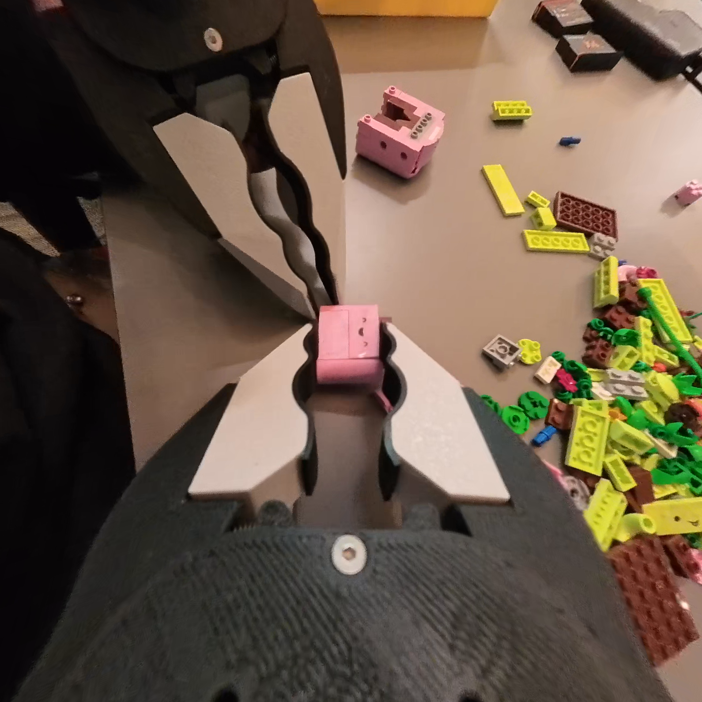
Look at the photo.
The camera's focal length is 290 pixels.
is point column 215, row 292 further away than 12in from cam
no

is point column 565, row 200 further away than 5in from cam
yes

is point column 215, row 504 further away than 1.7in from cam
yes

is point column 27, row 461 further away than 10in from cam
no

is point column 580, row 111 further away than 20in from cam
no

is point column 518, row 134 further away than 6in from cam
yes

